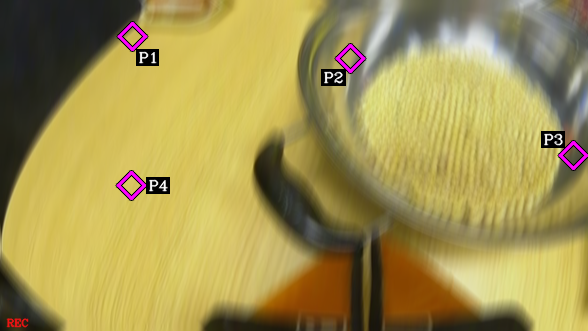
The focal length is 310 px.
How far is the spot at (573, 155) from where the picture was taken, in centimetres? 15.9cm.
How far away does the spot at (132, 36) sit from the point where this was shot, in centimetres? 34.9cm.
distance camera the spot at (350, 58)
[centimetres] 21.9cm.
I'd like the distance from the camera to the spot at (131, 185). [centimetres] 23.7cm.
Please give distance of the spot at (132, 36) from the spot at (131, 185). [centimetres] 25.6cm.
